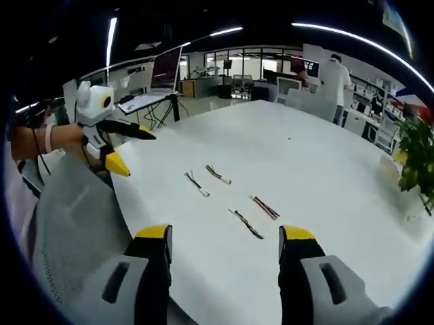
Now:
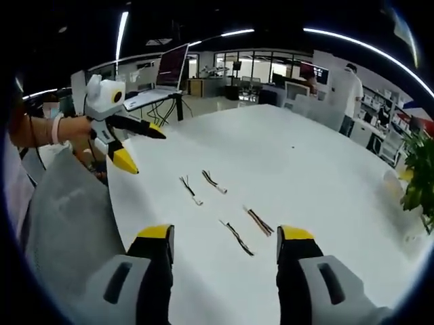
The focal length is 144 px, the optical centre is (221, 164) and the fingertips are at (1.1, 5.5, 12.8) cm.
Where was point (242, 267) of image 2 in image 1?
[253, 251]
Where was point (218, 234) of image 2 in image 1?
[226, 222]
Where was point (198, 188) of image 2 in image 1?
[203, 181]
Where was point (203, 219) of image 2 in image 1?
[211, 209]
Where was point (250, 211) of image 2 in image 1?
[256, 198]
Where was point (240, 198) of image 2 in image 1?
[245, 187]
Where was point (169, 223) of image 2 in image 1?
[170, 220]
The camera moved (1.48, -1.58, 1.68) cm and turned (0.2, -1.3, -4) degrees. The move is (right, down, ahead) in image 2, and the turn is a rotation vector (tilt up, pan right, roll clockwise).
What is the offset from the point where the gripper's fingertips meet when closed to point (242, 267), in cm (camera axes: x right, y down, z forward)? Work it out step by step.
Same point in image 1: (253, 251)
Lens distortion: too large to triangulate
Depth: about 18.3 cm
Right of the camera: about 3.3 cm
Down from the camera: about 16.4 cm
From the fingertips = (right, down, depth) - fingertips = (3.3, 16.4, 18.3) - (1.1, 5.5, 12.8) = (2.2, 10.9, 5.5) cm
Between the fingers? no
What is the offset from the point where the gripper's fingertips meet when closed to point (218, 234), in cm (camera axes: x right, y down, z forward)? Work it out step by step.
Same point in image 1: (226, 222)
Lens distortion: too large to triangulate
Depth: about 23.3 cm
Right of the camera: about -0.6 cm
Down from the camera: about 12.4 cm
From the fingertips = (right, down, depth) - fingertips = (-0.6, 12.4, 23.3) - (1.1, 5.5, 12.8) = (-1.7, 6.9, 10.5) cm
Between the fingers? no
